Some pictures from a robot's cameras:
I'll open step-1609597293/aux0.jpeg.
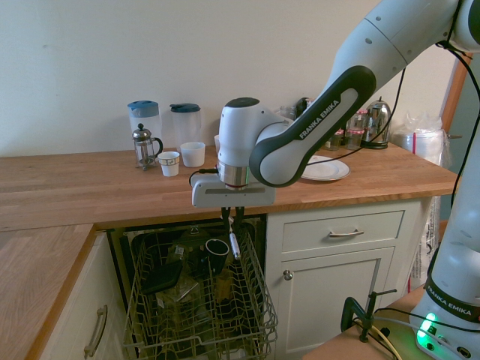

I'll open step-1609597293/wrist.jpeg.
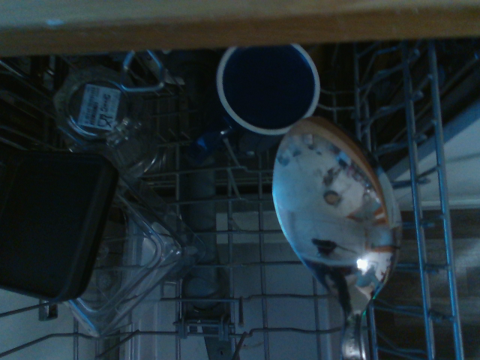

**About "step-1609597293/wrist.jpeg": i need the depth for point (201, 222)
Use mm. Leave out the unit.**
442

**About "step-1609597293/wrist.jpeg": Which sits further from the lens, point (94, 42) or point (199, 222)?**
point (199, 222)

